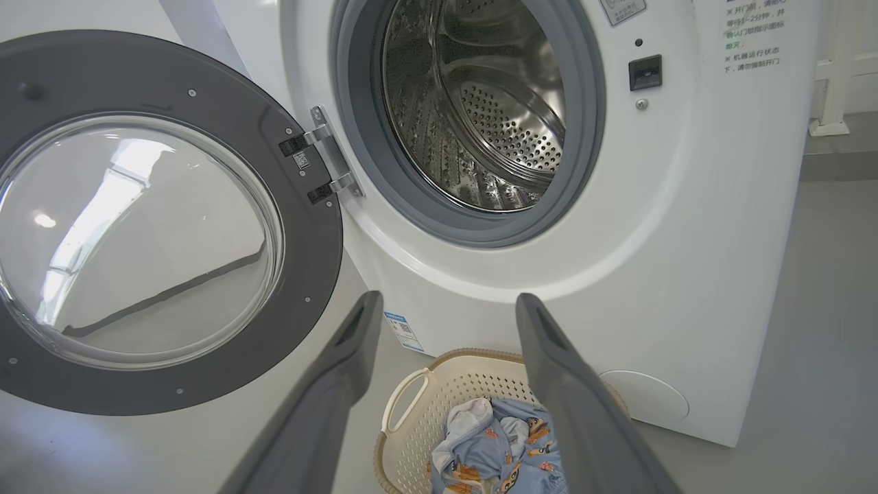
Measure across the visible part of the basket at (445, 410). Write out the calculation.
Physical size ≈ 22.9 cm
Edge pixels: (374, 471), (513, 353)
Size in the image = √((513 − 374)² + (471 − 353)²) = 182 px
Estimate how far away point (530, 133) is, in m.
0.638
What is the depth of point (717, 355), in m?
0.318
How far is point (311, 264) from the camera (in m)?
0.484
